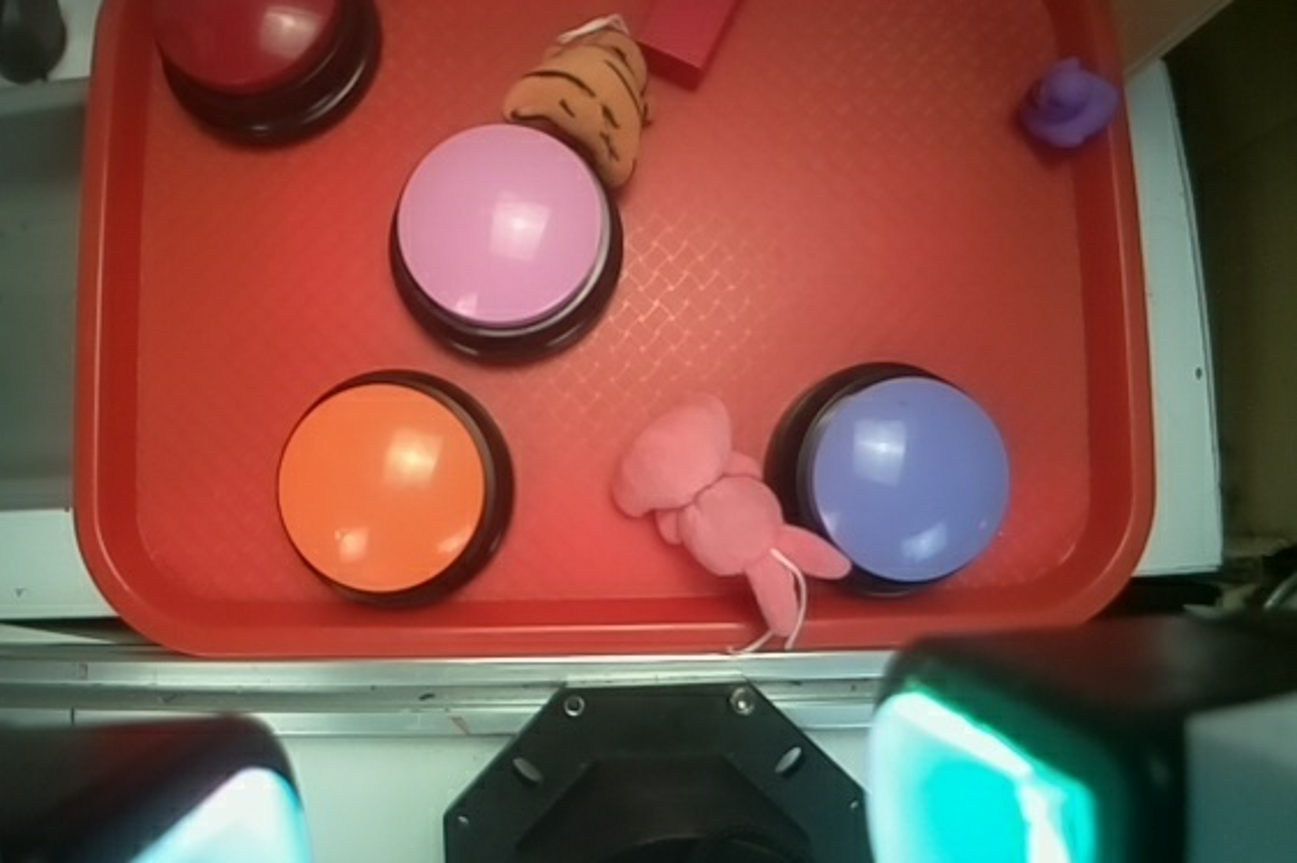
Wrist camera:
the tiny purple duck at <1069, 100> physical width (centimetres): 3
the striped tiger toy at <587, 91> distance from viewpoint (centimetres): 27
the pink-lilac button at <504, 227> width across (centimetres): 7
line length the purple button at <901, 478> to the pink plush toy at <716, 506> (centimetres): 6
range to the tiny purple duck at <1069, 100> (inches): 11
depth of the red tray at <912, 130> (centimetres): 30
